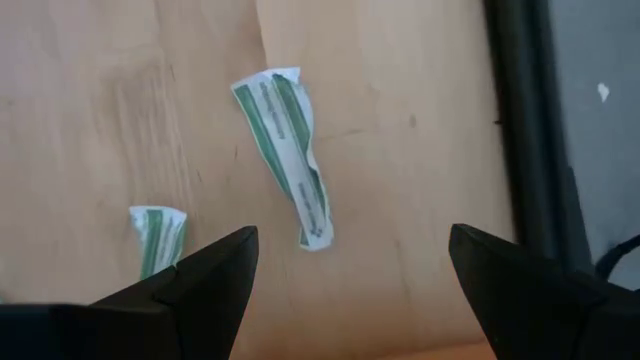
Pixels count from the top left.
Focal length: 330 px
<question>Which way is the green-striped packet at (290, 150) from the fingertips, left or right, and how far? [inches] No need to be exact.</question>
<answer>left by 1 in</answer>
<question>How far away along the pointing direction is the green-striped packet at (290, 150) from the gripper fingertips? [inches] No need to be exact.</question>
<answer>2 in</answer>
